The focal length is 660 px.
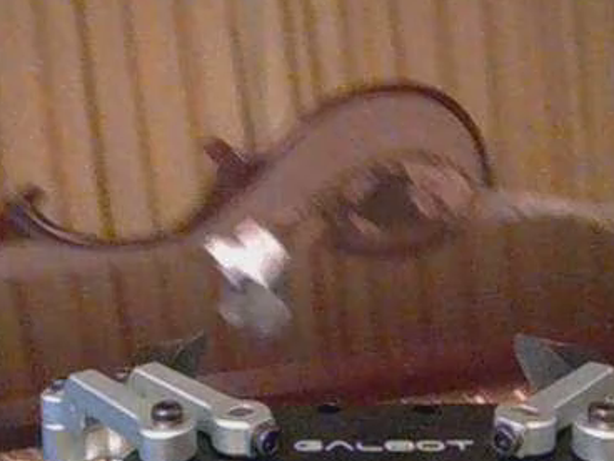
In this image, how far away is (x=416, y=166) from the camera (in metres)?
1.700

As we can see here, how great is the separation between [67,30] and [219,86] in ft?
1.938

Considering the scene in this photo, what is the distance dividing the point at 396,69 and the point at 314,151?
0.745 metres

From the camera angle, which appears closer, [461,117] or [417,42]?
[461,117]

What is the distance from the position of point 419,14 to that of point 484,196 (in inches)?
39.80

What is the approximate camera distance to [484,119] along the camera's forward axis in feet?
8.179

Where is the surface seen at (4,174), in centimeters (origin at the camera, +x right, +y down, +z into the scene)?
(-112.8, -21.1, 245.3)

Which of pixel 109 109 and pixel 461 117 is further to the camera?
pixel 109 109

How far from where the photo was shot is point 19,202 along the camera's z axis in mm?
1946

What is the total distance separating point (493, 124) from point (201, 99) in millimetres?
1125

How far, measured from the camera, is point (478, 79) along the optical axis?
2.474m

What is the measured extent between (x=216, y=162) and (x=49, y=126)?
0.844 metres

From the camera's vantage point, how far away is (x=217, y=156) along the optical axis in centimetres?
196.6

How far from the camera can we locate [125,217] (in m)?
2.495

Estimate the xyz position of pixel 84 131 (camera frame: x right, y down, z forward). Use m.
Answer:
(-0.828, -0.372, 2.437)

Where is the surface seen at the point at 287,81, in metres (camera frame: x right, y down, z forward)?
(-0.071, -0.562, 2.428)

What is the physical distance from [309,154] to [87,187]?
3.272 ft

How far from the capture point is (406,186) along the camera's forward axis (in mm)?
1684

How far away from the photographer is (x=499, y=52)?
2.464 meters

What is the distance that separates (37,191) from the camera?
1.976 m
